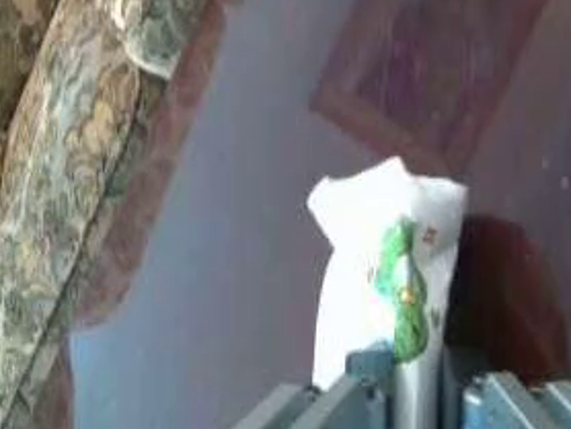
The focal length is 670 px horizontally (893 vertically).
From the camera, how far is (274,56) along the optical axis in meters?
0.43

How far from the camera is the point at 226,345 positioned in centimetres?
37.7

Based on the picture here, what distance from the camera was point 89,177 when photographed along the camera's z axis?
37.67 inches

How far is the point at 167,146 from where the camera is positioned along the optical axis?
0.54 metres

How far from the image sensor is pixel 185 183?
48.9 centimetres

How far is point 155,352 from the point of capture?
455 mm

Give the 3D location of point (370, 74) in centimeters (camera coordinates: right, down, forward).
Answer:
(4.2, -5.2, 32.6)

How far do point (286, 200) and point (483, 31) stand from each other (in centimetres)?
15.4

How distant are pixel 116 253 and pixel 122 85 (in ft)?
1.36

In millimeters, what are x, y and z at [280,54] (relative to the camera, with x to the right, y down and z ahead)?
(-3, -76, 423)

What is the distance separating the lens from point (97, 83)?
3.237 ft

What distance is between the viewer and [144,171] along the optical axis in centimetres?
56.7

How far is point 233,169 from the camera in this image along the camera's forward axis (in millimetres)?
433

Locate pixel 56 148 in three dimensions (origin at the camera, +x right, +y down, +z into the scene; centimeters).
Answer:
(-32.9, -7.4, 101.5)
